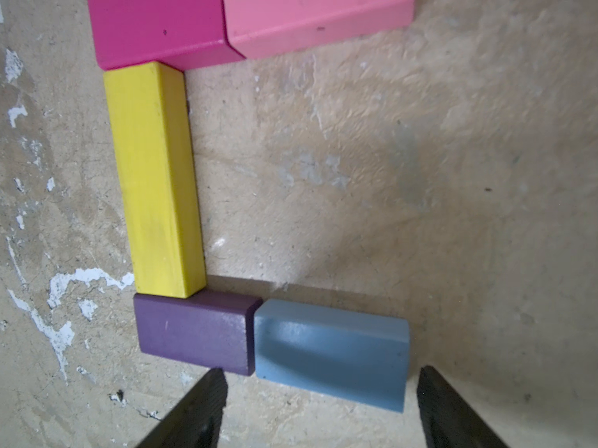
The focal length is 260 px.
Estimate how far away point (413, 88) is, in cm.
9.0
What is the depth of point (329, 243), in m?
0.11
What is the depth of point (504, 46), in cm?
8.1
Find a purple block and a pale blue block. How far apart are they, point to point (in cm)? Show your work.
Purple block: at (197, 330), depth ≈ 11.6 cm
Pale blue block: at (329, 351), depth ≈ 10.1 cm
Gap across the image ≈ 5.8 cm
Depth gap = 11.6 - 10.1 = 1.5 cm
Distance = sqrt(gap across the image^2 + depth gap^2) = sqrt(5.8^2 + 1.5^2) = 6.0 cm
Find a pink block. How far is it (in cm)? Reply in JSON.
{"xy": [174, 33], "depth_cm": 9.4}
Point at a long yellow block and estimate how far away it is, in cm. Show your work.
Location: (145, 90)
Edges: (121, 187), (194, 176)
Span in the image = sqrt((194 - 121)^2 + (187 - 176)^2) = 74 px
Real span ≈ 3.1 cm
Depth = focal length * real span / span in the image = 260 * 3.1 / 74 = 10.9 cm
